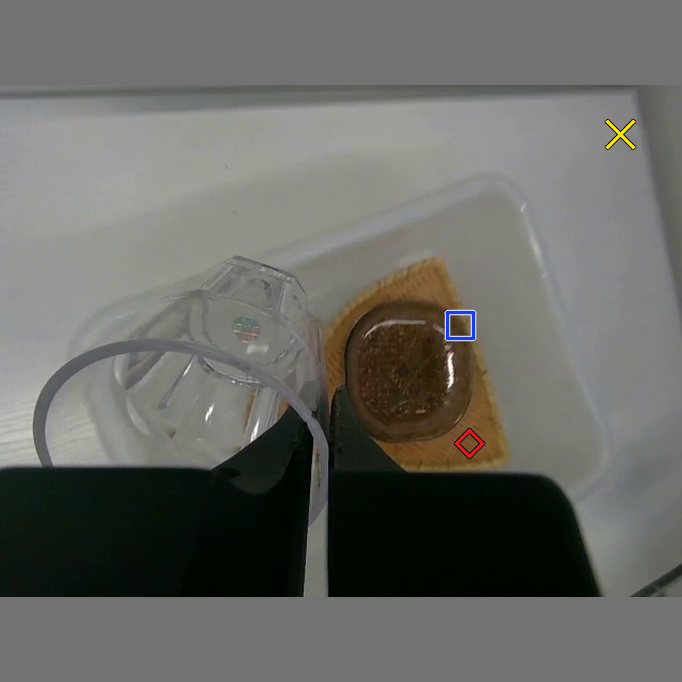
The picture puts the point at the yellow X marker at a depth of 594 mm.
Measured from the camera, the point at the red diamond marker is 437 mm away.
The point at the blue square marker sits 451 mm from the camera.
